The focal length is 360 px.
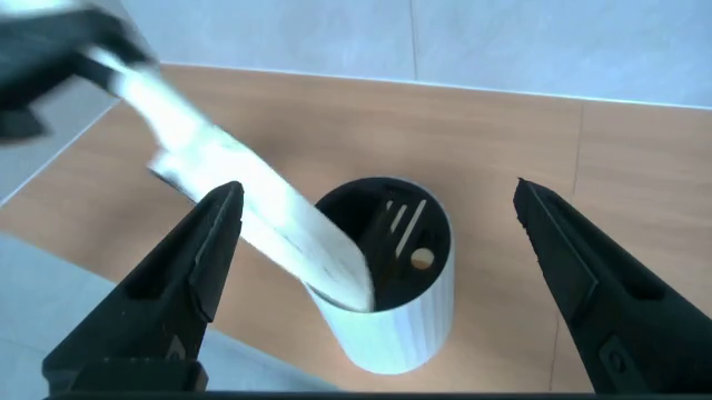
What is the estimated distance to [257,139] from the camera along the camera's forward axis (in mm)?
815

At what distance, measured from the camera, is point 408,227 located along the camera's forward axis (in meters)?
0.345

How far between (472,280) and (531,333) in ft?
0.314

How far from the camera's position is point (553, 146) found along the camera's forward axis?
610 mm

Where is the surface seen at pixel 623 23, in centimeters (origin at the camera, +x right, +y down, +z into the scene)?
(38.5, -25.2, 51.5)

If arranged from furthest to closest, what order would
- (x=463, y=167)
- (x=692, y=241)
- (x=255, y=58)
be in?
1. (x=255, y=58)
2. (x=463, y=167)
3. (x=692, y=241)

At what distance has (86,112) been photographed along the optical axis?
2.967ft

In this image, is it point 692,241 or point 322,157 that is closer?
point 692,241

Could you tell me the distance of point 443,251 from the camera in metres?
0.321

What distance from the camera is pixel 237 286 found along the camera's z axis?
57.6 cm

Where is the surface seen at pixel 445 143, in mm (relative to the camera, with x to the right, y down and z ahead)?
(170, -104, 682)

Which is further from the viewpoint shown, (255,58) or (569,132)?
(255,58)

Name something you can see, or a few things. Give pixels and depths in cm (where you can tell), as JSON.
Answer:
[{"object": "fork", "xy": [395, 222], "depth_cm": 35.1}, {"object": "white knife", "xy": [257, 211]}, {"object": "white ribbed holder", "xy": [401, 328]}]

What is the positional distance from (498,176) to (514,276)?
0.186m

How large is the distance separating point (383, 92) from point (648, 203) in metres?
0.498

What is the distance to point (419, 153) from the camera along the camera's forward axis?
68.0 cm

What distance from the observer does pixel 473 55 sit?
0.651 meters

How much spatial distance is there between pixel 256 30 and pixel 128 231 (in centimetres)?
51.6
